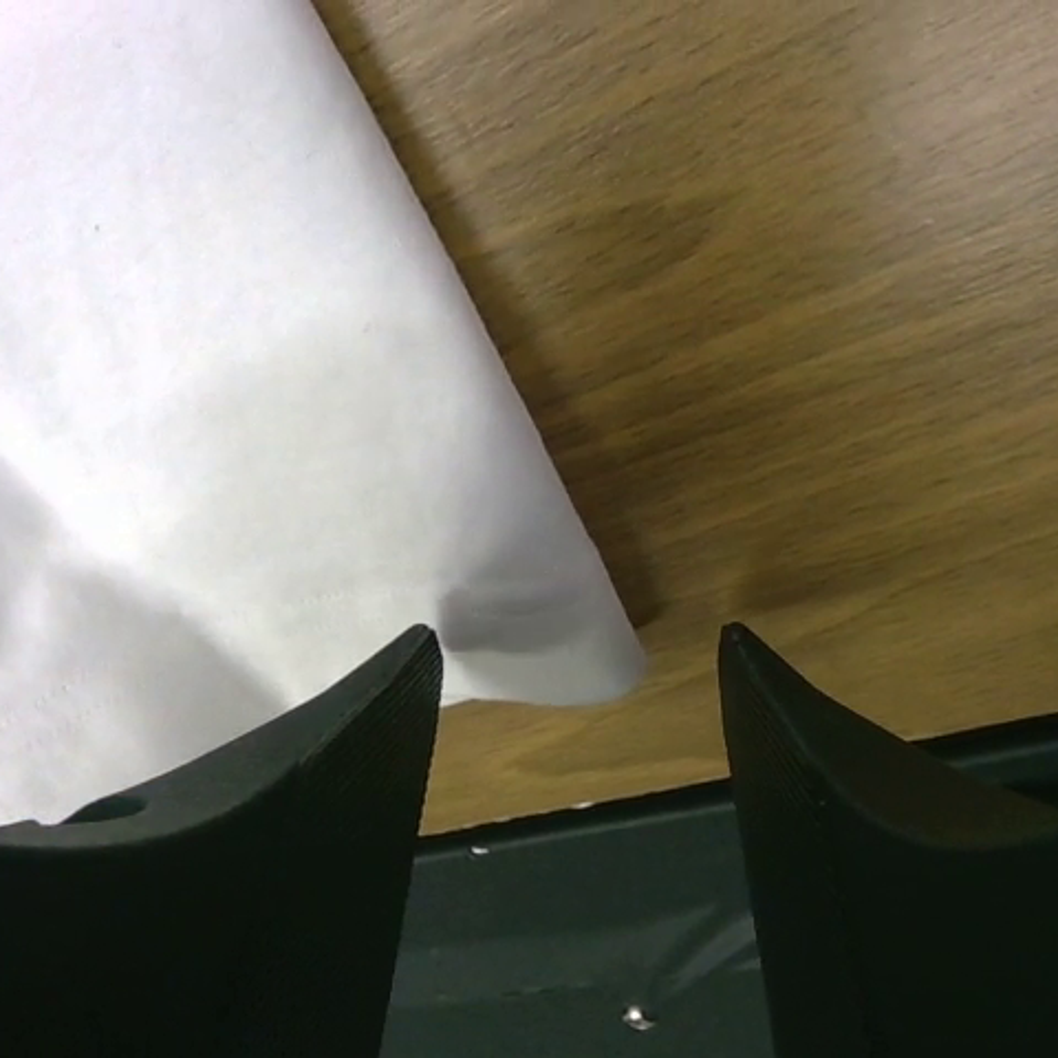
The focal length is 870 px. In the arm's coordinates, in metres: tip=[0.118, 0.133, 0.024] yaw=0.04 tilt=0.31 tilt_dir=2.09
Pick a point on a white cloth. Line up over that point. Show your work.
White cloth: at (219, 441)
Going straight down, the gripper lands at: (585, 607)
Error right in the image ≈ -0.064 m
Error up in the image ≈ 0.031 m
Image right, in the arm's axes = (cos(yaw), sin(yaw)) = (cos(0.04), sin(0.04)) = (0.999, 0.040)
Image up, in the arm's axes = (-sin(yaw), cos(yaw)) = (-0.040, 0.999)
Move = error right × image right + error up × image up = -0.064 × (0.999, 0.040) + 0.031 × (-0.040, 0.999) = (-0.065, 0.028) m
Target = tip + move = (0.118, 0.133) + (-0.065, 0.028) = (0.053, 0.161) m
Length of the move = √((-0.065)² + 0.028²) = 0.071 m
Lined up to begin with (within 0.02 m)? 0.071 ≥ 0.02, so no
